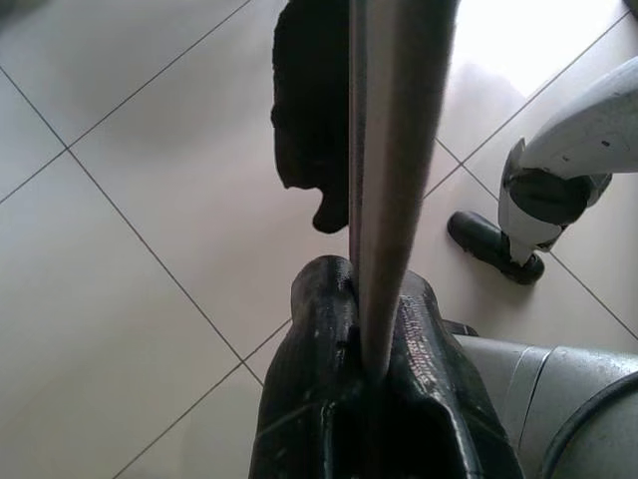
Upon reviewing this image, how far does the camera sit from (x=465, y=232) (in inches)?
29.61

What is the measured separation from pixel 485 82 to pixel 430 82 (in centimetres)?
91.1

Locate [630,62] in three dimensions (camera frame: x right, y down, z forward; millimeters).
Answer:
(230, -137, 293)

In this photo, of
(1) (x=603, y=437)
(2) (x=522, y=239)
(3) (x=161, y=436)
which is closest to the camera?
(1) (x=603, y=437)

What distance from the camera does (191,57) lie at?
839 mm

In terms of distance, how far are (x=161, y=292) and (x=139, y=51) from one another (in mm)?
518

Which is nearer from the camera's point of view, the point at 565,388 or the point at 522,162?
the point at 565,388

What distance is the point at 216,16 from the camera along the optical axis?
0.85m

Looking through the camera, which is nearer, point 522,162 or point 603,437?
point 603,437

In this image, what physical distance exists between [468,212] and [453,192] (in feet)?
0.17

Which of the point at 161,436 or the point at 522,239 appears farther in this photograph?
the point at 161,436

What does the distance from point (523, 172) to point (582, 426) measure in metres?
0.32

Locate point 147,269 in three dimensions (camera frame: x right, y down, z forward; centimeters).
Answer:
(-33.7, 4.6, 77.4)

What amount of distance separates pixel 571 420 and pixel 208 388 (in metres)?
0.67

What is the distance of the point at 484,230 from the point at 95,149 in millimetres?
789

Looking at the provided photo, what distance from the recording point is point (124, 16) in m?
0.85

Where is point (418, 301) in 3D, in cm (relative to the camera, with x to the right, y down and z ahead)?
(1.7, 1.0, 7.2)

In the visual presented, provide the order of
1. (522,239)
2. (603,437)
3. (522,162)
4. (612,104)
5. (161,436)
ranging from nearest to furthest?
(603,437) < (612,104) < (522,162) < (522,239) < (161,436)

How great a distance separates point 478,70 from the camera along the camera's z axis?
835 millimetres

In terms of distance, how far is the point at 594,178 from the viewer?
1.321 ft

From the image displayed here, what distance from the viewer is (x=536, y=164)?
41.7 centimetres

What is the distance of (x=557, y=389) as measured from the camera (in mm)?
216

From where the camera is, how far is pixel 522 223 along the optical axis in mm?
514
